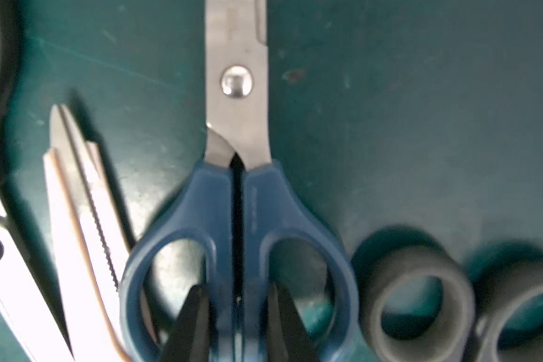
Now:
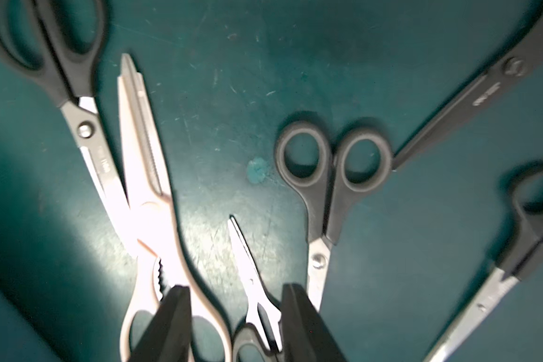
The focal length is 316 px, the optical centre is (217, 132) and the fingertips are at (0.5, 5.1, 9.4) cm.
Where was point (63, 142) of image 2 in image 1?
out of view
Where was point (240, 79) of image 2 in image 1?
[305, 162]
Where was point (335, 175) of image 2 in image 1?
[478, 349]
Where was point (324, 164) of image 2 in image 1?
[459, 329]
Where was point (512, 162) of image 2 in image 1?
out of view
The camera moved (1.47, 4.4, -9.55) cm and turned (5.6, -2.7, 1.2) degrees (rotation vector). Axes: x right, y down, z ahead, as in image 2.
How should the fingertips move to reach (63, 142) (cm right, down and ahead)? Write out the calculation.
Same point in image 1: out of view, so can't triangulate
Depth ≈ 19.7 cm
Right of the camera = (x - centre x) * depth / focal length = (63 - 217) * 19.7 / 316 = -9.6 cm
Down from the camera = (y - centre y) * depth / focal length = (142 - 132) * 19.7 / 316 = 0.6 cm
Offset = (right, down, depth) - fingertips = (-9.6, 0.6, 19.7) - (0.5, 5.1, 9.4) = (-10.1, -4.5, 10.3) cm
Between the fingers? no
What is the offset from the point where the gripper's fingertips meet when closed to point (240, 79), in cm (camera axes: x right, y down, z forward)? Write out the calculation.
Same point in image 1: (305, 162)
Lens distortion: small
Without the rotation = (305, 162) rotated by (-5.6, 2.7, -1.2) degrees = (324, 192)
Shift in y = 192 - 79 = 113 px
Pixels from centre = 192 - 132 = 60 px
Depth = (focal length * move down - pixels from centre * move ahead) / shift = (316 * 4.4 - 60 * (-9.55)) / 113 = (1390.4 - (-573)) / 113 = 1963.4 / 113 = 17.4 cm
Right of the camera ≈ 1.3 cm
Down from the camera ≈ -2.7 cm
Offset = (right, down, depth) - fingertips = (1.3, -2.7, 17.4) - (0.5, 5.1, 9.4) = (0.8, -7.8, 8.0) cm
Between the fingers? no
